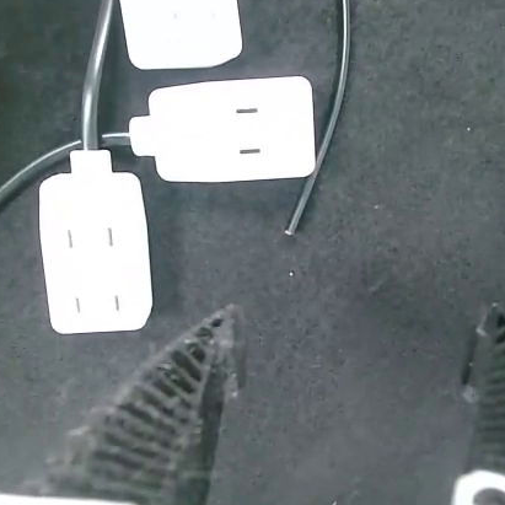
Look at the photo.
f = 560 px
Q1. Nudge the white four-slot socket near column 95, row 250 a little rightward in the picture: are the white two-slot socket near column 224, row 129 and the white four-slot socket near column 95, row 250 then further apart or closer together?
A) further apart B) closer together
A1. B

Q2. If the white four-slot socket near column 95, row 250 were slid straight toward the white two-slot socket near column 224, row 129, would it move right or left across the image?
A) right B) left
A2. A

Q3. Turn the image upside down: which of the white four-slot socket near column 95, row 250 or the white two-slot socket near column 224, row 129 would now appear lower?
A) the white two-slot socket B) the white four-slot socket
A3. A

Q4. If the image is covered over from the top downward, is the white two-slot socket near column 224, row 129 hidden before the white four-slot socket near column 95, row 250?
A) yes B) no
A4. A

